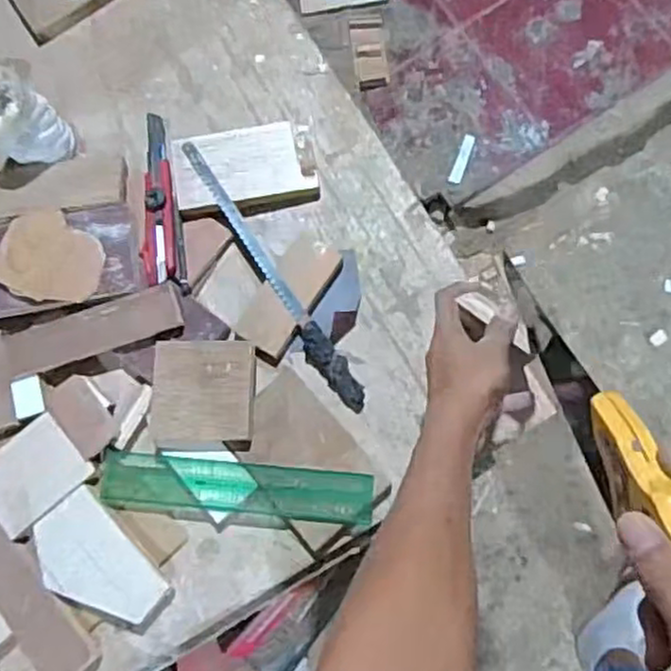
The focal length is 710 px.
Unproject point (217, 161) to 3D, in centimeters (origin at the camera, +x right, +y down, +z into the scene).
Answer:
(-11.9, -17.8, 72.2)

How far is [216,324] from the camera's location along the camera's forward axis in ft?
2.323

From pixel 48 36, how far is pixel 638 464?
2.464 ft

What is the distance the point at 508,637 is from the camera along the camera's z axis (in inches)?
50.95

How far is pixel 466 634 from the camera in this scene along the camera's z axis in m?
0.400

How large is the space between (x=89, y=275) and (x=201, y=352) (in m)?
0.133

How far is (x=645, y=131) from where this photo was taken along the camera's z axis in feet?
4.468

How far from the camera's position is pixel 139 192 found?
2.388 ft

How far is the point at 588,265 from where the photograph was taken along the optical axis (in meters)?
1.372

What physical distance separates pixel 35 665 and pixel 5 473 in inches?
6.94

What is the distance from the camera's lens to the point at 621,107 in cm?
131.5

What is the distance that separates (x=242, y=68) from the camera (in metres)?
0.767

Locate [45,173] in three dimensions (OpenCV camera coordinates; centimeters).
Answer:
(-30.2, -17.0, 74.4)

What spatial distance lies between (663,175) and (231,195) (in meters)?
1.035

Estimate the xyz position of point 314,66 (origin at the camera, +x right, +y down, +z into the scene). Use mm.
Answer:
(-22, -290, 758)

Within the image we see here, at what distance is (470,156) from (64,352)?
2.891ft

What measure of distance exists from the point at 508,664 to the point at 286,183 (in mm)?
998

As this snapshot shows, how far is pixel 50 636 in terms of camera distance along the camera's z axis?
2.169 ft
